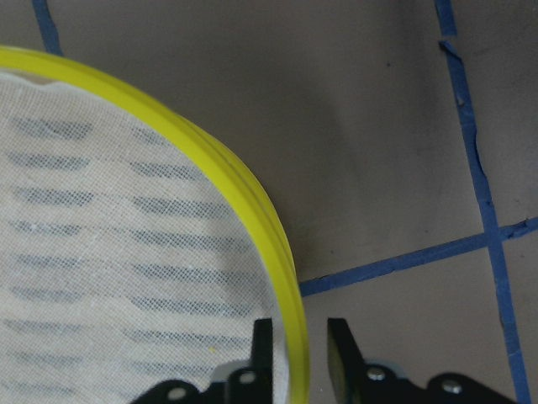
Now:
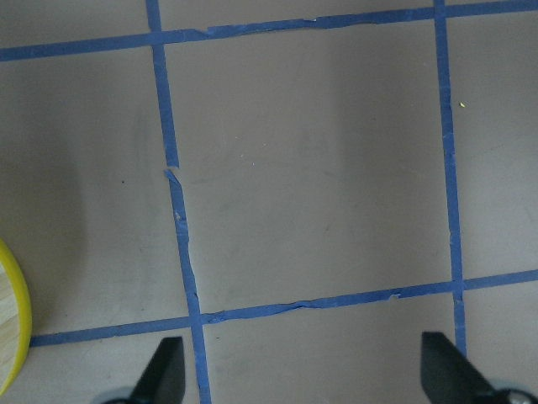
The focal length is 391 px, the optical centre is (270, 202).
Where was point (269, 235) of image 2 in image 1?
out of view
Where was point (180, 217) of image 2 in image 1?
[463, 102]
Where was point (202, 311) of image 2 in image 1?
[499, 224]
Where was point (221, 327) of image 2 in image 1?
[524, 242]
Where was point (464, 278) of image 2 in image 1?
out of view
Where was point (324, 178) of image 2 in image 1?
out of view
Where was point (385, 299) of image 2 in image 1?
out of view
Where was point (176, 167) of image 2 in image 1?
[454, 35]
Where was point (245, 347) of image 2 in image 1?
out of view
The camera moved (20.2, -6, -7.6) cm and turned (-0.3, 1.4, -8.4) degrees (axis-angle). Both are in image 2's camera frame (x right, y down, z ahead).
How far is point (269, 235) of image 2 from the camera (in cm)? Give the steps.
Match in image 1: out of view, so can't triangulate
Depth ~ 33.5 cm
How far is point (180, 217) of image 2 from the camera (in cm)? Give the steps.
Match in image 1: (463, 102)
Lens distortion: small
Without the rotation = (463, 102) rotated by (0.3, -1.4, 8.4) degrees = (464, 129)
Disparity in x = 464 - 180 = 284 px
Pixels from centre = 464 - 270 = 194 px
Depth = (focal length * move right - pixels from centre * move ahead) / disparity = (391 * 20.2 - 194 * (-7.6)) / 284 = (7898.2 - (-1474.4)) / 284 = 9372.6 / 284 = 33.0 cm
